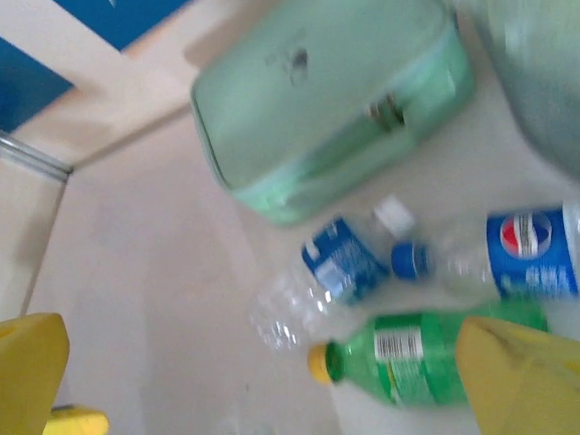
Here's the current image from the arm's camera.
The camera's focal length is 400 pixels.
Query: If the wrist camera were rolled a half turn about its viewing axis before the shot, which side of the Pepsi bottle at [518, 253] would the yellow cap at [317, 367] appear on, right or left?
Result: Right
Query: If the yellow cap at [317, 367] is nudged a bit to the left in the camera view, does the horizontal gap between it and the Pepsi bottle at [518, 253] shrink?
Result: No
